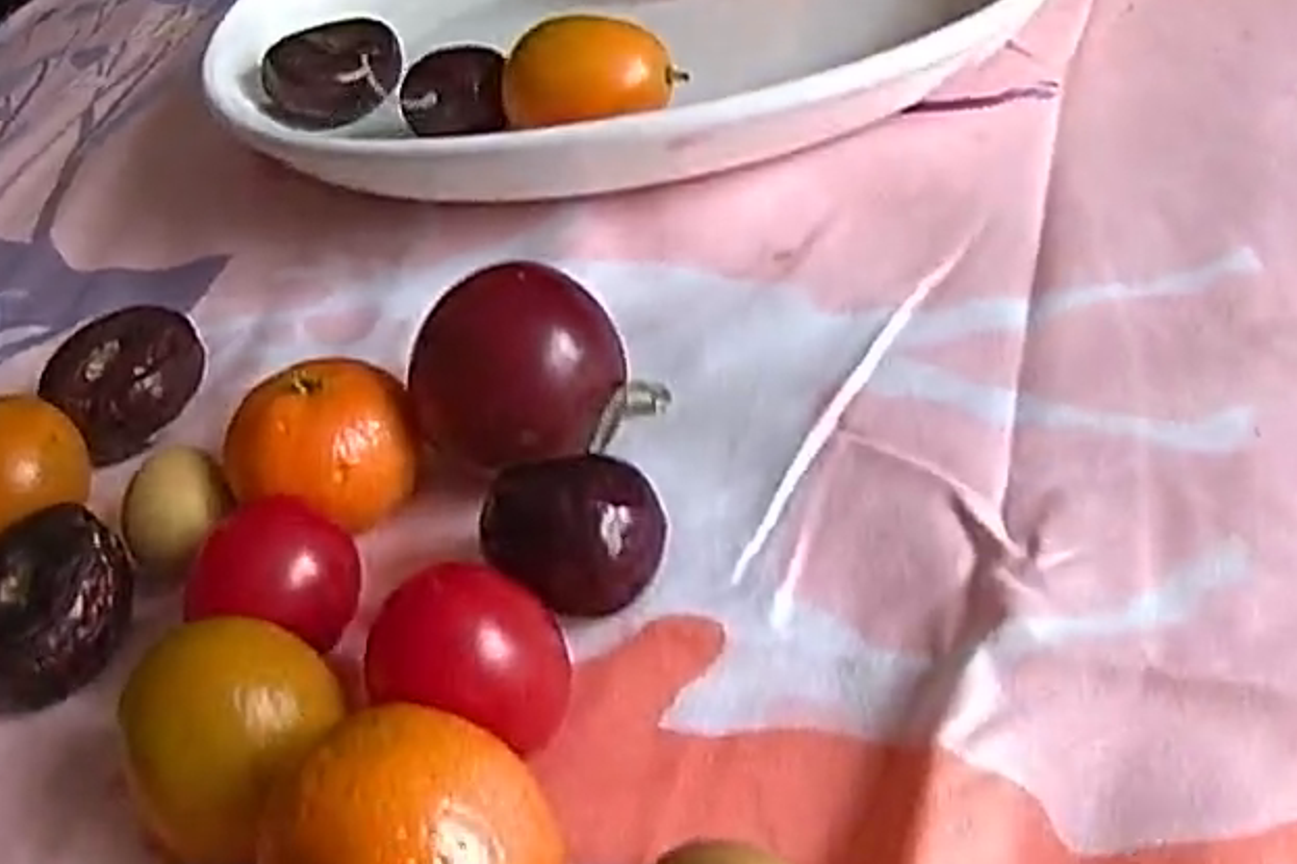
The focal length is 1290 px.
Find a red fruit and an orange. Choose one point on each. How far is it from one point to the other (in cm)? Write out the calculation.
Red fruit: at (465, 640), depth ≈ 17.6 cm
Orange: at (407, 819), depth ≈ 14.7 cm
Offset in the image plane ≈ 2.1 cm
Depth offset = 17.6 − 14.7 = 2.9 cm
Total distance = √(offset in the image plane² + depth offset²) = √(2.1² + 2.9²) = 3.6 cm
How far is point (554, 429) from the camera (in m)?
0.216
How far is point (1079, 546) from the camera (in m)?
0.205
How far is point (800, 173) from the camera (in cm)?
29.3
